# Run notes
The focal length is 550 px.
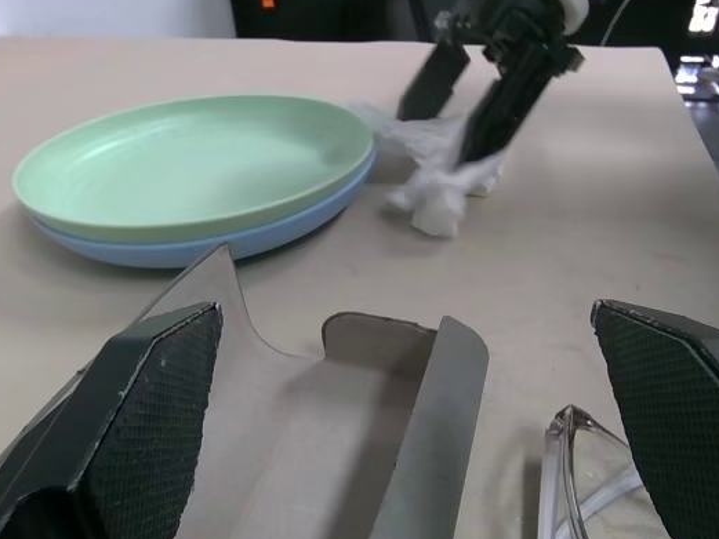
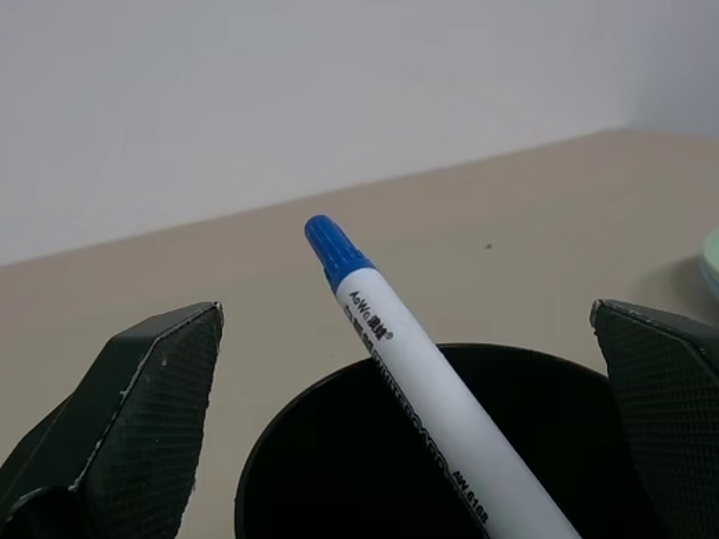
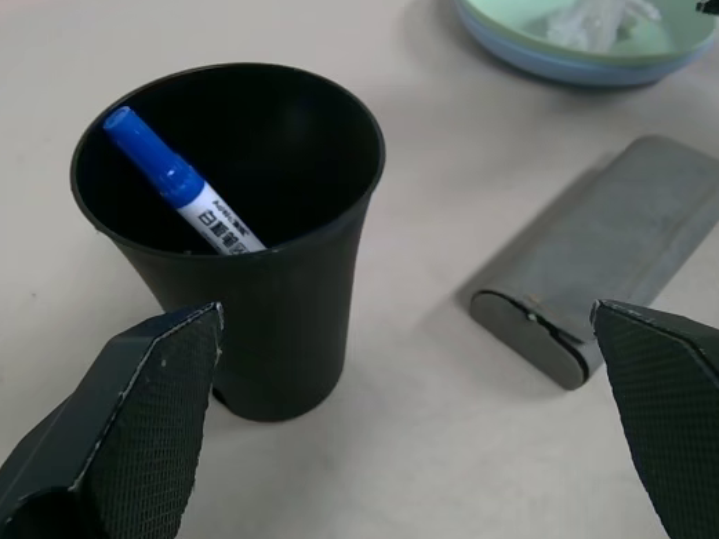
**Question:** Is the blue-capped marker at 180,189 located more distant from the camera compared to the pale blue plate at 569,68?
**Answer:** No

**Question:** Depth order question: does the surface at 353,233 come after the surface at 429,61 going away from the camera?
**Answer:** No

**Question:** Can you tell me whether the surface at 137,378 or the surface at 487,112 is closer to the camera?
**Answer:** The surface at 137,378

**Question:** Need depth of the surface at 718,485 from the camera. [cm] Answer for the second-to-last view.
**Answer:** 6.7 centimetres

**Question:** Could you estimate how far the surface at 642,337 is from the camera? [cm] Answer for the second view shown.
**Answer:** 8.5 centimetres

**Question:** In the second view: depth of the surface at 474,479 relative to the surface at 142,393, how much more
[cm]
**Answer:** 4.0 centimetres

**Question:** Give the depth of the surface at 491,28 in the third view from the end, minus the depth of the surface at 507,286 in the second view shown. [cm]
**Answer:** -12.1 centimetres

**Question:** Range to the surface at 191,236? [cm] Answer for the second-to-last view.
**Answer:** 54.6 centimetres

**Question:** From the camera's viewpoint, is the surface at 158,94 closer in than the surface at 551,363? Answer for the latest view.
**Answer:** Yes

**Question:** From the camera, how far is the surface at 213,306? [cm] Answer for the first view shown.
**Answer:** 10.1 centimetres

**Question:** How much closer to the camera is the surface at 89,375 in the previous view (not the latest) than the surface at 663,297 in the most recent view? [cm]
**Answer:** 20.0 centimetres

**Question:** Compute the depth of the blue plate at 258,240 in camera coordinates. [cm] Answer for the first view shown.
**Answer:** 25.2 centimetres

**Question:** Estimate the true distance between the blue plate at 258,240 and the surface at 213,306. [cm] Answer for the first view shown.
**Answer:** 15.3 centimetres

